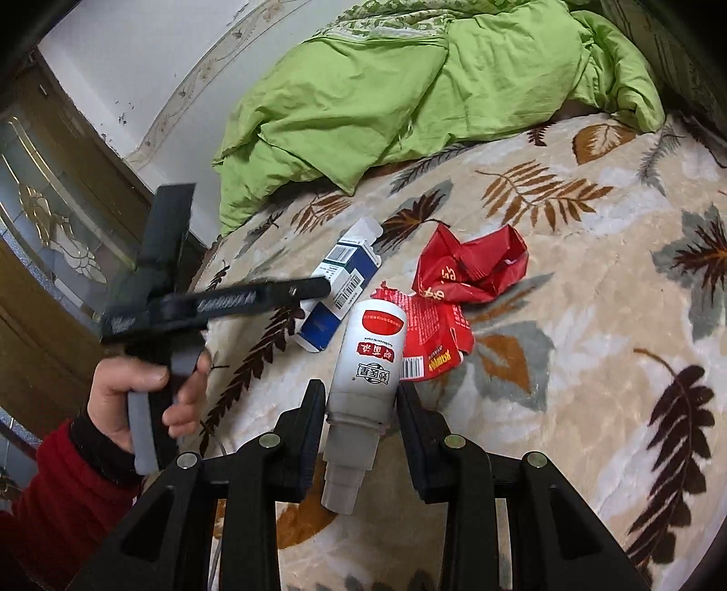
Which is at less depth: the blue-and-white carton at (338, 291) or the crumpled red wrapper at (472, 263)?
1. the crumpled red wrapper
2. the blue-and-white carton
1
Which is at less depth: the white bottle at (370, 358) or the rumpled green quilt at (432, 91)?
1. the white bottle
2. the rumpled green quilt
1
Which is at less depth: pixel (301, 188) or pixel (481, 494)?
1. pixel (481, 494)
2. pixel (301, 188)
1
Which is at less depth: the flattened red packet at (433, 336) or the leaf-patterned blanket at (567, 363)?
1. the leaf-patterned blanket
2. the flattened red packet
1
Which is at less depth: pixel (552, 266) or pixel (401, 192)?
1. pixel (552, 266)
2. pixel (401, 192)
1
Which is at less depth: pixel (301, 488) or pixel (161, 157)?
1. pixel (161, 157)
2. pixel (301, 488)
2
